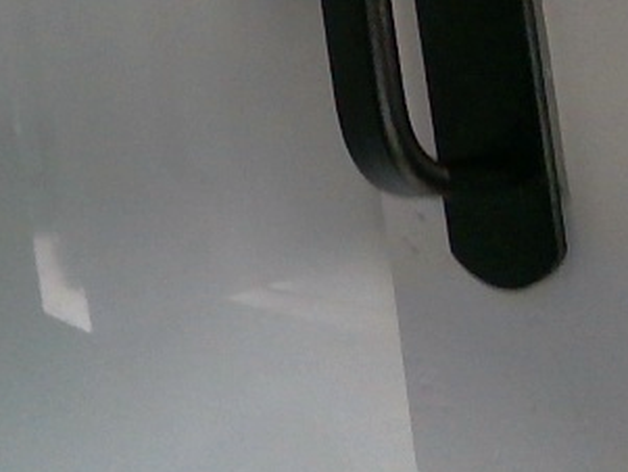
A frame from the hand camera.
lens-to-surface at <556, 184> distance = 15.9cm
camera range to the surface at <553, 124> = 15.7cm
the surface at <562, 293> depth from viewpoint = 16.5cm
